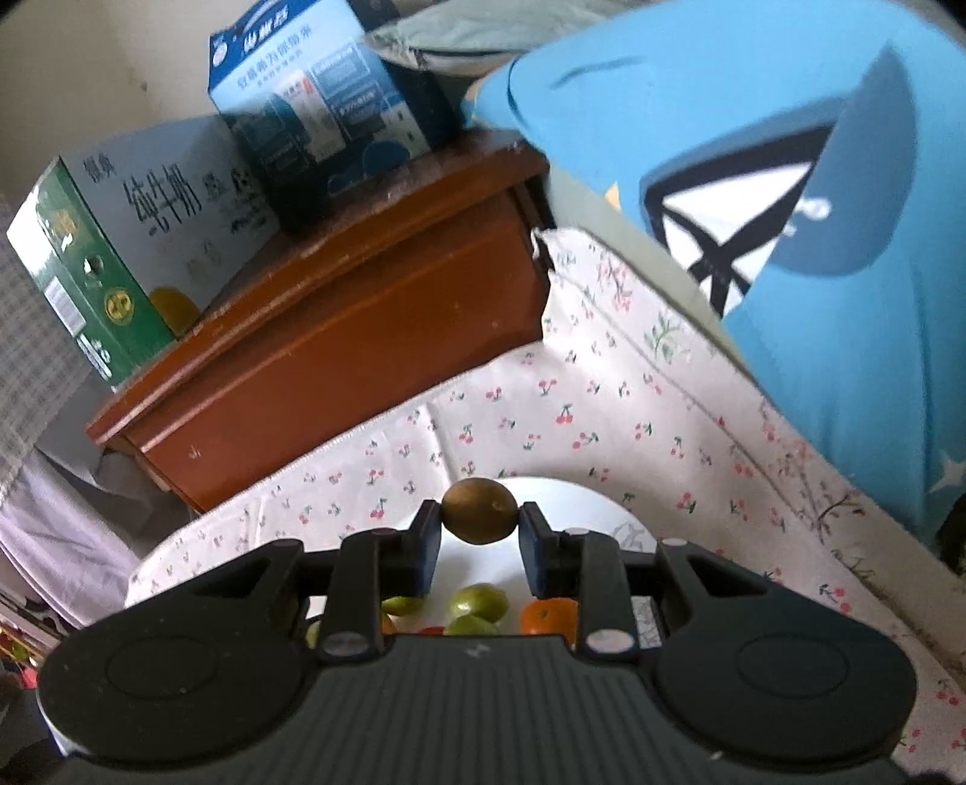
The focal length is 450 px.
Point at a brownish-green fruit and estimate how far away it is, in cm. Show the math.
Position in the image: (477, 505)
Edge pixels: (479, 477), (479, 544)
Size in the image = 544 − 477 = 67 px
Real size ≈ 1.9 cm
Depth = focal length × real size ÷ size in the image = 450 × 1.9 ÷ 67 = 12.8 cm
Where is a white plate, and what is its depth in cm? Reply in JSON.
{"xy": [568, 505], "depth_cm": 24.5}
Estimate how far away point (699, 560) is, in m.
0.076
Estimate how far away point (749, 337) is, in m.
0.134
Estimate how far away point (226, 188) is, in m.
0.420
